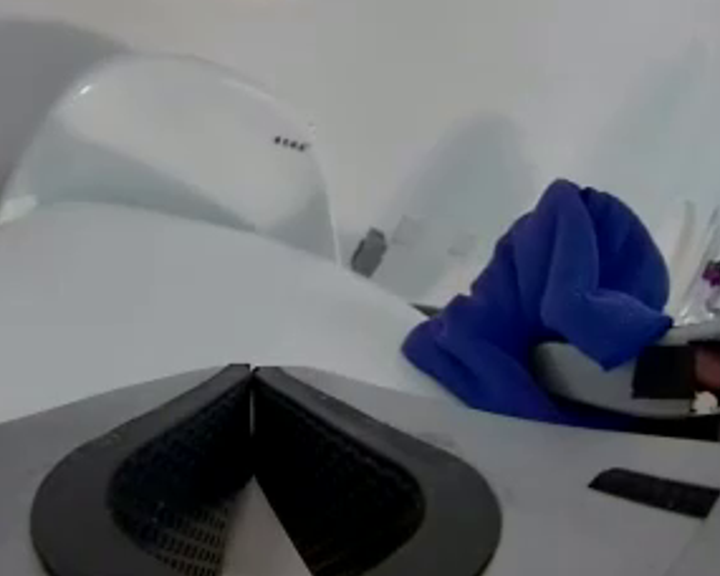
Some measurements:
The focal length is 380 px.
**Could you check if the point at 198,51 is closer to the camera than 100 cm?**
yep

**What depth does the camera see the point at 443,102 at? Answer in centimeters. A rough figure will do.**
92

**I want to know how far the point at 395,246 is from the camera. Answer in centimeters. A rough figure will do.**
118

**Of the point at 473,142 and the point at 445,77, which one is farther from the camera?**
point at 473,142

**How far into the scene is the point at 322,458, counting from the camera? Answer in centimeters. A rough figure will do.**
9

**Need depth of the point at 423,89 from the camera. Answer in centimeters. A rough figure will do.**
87

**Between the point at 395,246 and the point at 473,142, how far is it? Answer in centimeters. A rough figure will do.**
38

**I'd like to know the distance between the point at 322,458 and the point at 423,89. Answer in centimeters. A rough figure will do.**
95

